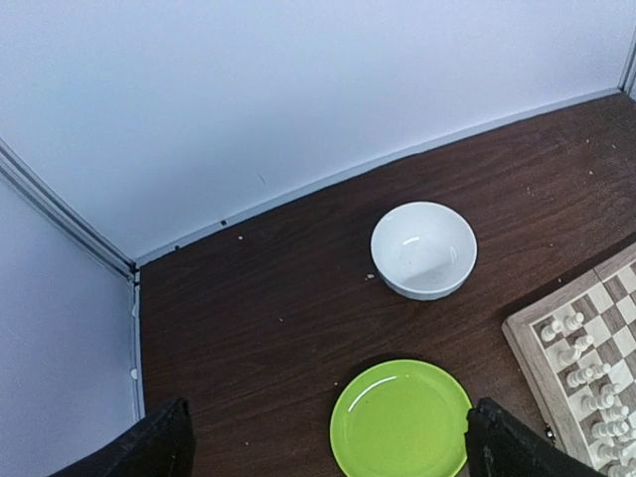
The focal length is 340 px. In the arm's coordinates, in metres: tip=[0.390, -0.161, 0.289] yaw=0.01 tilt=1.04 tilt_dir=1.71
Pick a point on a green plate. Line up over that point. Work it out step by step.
Green plate: at (398, 417)
Going straight down, the gripper lands at: (386, 439)
Error right in the picture ≈ 0.014 m
Error up in the picture ≈ 0.024 m
Picture right, in the arm's axes = (cos(yaw), sin(yaw)) = (cos(0.01), sin(0.01)) = (1.000, 0.010)
Picture up, in the arm's axes = (-sin(yaw), cos(yaw)) = (-0.010, 1.000)
Move = error right × picture right + error up × picture up = 0.014 × (1.000, 0.010) + 0.024 × (-0.010, 1.000) = (0.014, 0.024) m
Goal = tip + move = (0.390, -0.161) + (0.014, 0.024) = (0.404, -0.137) m
Distance to move = √(0.014² + 0.024²) = 0.028 m
Lined up before moving (within 0.02 m)? 0.028 ≥ 0.02, so no
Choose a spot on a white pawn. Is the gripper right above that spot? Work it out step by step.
White pawn: at (555, 327)
Going straight down, the gripper lands at: (386, 439)
Error right in the picture ≈ 0.199 m
Error up in the picture ≈ 0.093 m
Picture right, in the arm's axes = (cos(yaw), sin(yaw)) = (cos(0.01), sin(0.01)) = (1.000, 0.010)
Picture up, in the arm's axes = (-sin(yaw), cos(yaw)) = (-0.010, 1.000)
Move = error right × picture right + error up × picture up = 0.199 × (1.000, 0.010) + 0.093 × (-0.010, 1.000) = (0.198, 0.095) m
Goal = tip + move = (0.390, -0.161) + (0.198, 0.095) = (0.588, -0.066) m
Distance to move = √(0.198² + 0.095²) = 0.220 m
Lined up (within 0.02 m)? 0.220 ≥ 0.02, so no
